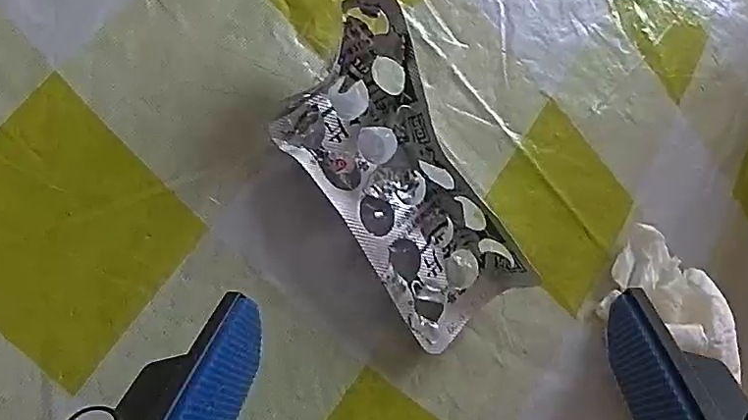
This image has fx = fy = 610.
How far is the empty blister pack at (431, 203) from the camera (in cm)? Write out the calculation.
Real size ≈ 8.4 cm
Opposite edges: (332, 64), (497, 295)
Size in pixels = sqrt((497 - 332)^2 + (295 - 64)^2) = 284 px
Distance from the camera = focal length * real size / size in pixels = 610 * 8.4 / 284 = 18.0 cm
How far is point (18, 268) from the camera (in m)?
0.116
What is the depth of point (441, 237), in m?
0.172
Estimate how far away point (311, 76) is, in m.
0.164
